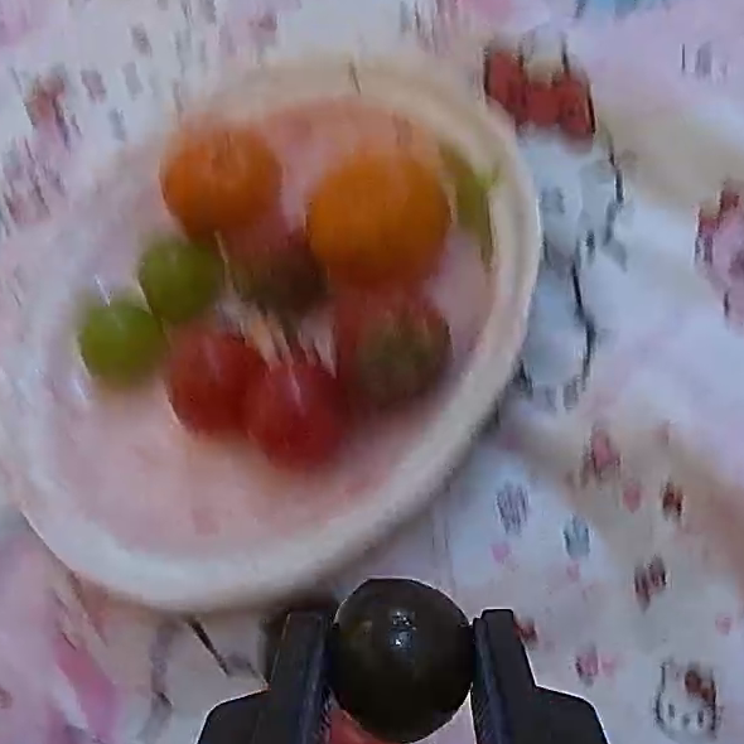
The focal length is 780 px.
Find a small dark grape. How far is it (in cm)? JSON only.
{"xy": [402, 657], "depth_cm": 11.4}
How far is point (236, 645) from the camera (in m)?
0.216
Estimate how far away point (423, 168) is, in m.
0.221
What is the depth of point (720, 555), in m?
0.160
